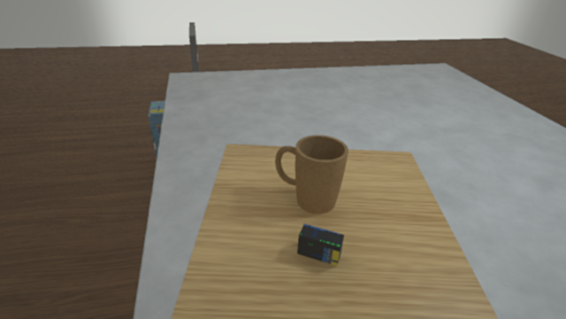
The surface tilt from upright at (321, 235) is 90 deg.
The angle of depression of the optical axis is 33 deg.
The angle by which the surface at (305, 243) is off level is 90 deg.
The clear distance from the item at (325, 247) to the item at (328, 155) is 5.8 cm.
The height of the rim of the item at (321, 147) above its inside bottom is 9.5 cm.
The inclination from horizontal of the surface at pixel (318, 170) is 88 deg.
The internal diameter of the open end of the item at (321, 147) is 6.6 cm.
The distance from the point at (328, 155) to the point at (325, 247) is 15.8 cm.
